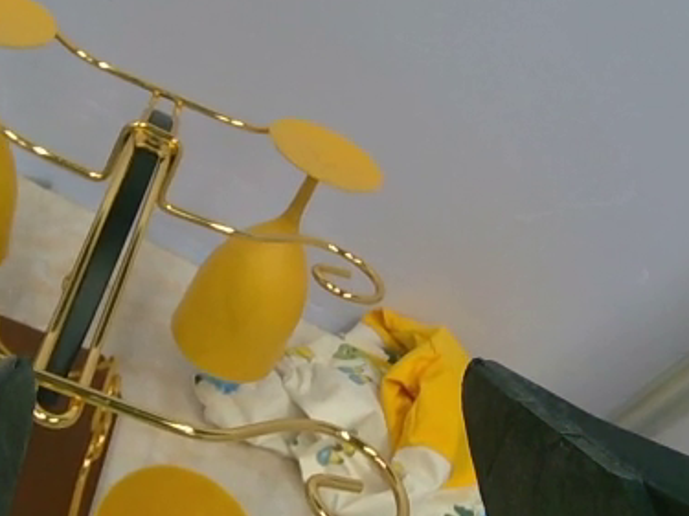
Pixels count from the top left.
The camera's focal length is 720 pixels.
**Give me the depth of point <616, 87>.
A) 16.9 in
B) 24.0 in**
B

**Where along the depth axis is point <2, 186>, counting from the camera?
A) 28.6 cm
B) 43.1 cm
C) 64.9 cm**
B

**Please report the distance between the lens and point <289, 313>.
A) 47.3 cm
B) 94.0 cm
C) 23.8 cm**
A

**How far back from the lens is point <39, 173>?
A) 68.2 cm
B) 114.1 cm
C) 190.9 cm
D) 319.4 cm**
A

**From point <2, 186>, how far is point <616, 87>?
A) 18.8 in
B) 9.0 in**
A

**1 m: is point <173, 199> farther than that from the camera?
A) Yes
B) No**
B

